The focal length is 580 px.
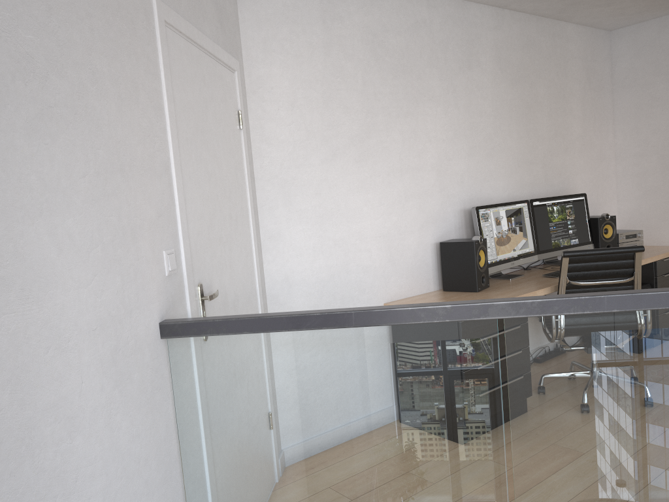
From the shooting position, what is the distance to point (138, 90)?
173 centimetres

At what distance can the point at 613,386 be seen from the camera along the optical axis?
1.63 meters

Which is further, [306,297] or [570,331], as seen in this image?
[306,297]

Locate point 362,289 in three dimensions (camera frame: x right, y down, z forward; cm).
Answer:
(17, 23, 348)

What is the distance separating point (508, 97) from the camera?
4333 mm

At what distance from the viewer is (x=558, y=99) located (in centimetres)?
474

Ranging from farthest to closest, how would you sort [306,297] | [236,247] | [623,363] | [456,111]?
[456,111] > [306,297] > [236,247] > [623,363]

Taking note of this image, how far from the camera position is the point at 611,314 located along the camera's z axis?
1.61 metres

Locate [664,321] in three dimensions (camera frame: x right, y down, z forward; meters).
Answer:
(0.91, 0.19, 1.60)

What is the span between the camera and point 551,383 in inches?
65.1

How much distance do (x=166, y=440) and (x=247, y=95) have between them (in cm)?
184

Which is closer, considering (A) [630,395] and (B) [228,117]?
(A) [630,395]

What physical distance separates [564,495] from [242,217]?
68.8 inches

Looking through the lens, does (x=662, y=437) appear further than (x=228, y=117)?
No

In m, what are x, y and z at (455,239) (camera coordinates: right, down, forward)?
(0.81, -0.08, 3.89)

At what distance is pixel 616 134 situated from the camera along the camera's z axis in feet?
17.4

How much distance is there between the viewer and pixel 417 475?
1.73 meters

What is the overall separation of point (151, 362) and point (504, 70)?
357cm

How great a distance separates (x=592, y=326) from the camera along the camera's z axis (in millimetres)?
1622

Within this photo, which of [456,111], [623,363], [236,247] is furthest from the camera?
[456,111]

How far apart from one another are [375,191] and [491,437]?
206cm

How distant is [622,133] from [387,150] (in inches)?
113

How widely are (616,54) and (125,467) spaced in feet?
17.6
